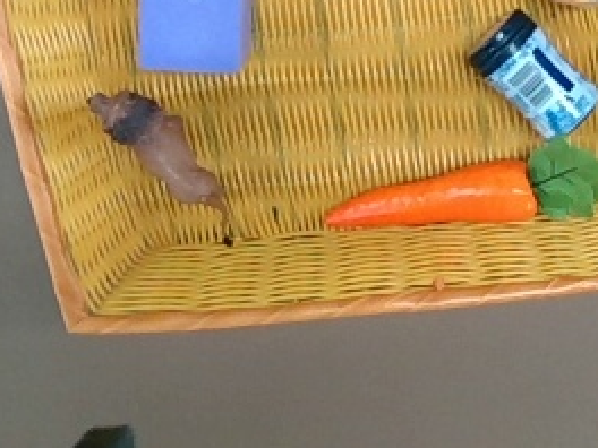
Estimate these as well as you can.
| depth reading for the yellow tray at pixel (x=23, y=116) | 548 mm |
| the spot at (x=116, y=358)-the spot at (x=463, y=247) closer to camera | The spot at (x=463, y=247) |
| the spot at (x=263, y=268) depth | 596 mm |
